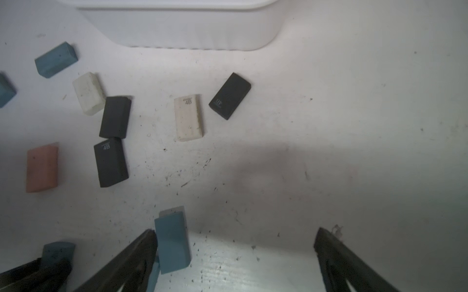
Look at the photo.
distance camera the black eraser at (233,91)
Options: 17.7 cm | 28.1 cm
17.7 cm
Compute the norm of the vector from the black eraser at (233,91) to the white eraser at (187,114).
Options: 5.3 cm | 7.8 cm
5.3 cm
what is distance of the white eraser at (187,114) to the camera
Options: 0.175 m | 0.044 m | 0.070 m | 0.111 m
0.175 m
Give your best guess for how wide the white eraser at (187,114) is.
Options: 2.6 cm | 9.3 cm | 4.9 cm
2.6 cm
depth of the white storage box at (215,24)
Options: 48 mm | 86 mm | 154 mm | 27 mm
154 mm
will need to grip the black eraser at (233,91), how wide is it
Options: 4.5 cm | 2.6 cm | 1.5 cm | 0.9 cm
2.6 cm
